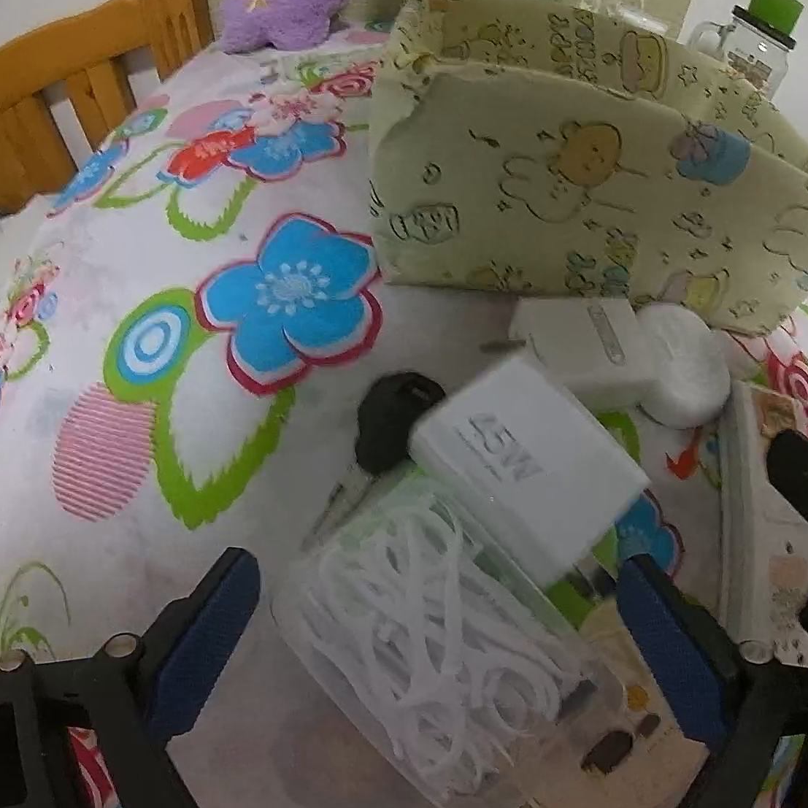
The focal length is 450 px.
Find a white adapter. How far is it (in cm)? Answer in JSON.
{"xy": [512, 444], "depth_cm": 12.2}
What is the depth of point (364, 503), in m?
0.15
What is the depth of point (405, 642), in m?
0.10
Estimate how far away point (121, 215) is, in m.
0.20
